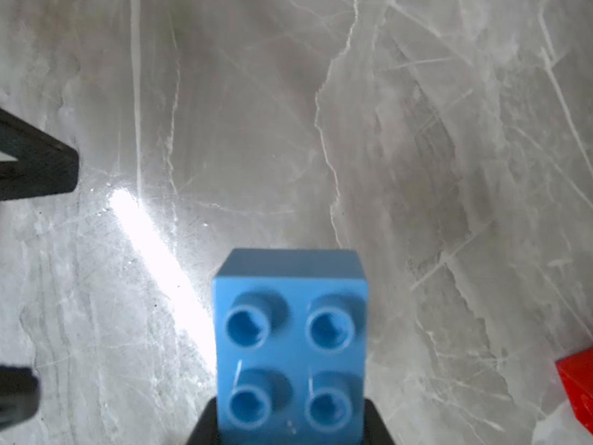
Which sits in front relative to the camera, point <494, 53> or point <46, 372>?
Point <494, 53>.
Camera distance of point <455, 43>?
16.4 centimetres.
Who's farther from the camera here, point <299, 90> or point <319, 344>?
Point <299, 90>.
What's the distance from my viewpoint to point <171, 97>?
17.4 centimetres.
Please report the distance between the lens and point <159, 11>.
16.8 centimetres.
